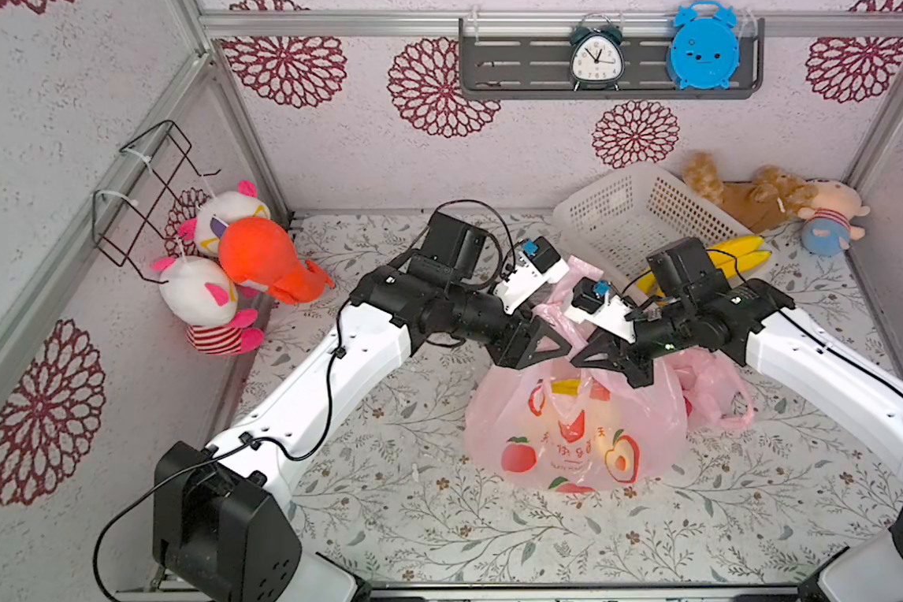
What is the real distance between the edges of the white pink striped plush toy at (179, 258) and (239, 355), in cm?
18.3
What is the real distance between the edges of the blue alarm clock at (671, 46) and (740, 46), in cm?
10.7
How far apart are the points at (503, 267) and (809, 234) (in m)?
0.73
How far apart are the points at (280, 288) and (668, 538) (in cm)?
70.2
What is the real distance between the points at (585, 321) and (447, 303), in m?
0.18
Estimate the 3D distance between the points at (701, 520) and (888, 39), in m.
0.84
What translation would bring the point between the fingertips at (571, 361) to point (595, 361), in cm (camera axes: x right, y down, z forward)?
3.0, -0.2, -1.1
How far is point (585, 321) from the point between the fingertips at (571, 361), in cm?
10.2
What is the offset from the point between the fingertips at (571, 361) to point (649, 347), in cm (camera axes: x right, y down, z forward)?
8.7, -2.9, -7.8
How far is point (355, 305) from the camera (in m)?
0.55
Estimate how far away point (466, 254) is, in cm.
63.6
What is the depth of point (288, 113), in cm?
109.2
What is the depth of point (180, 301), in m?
0.85
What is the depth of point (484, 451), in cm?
81.4
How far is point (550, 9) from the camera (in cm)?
94.7
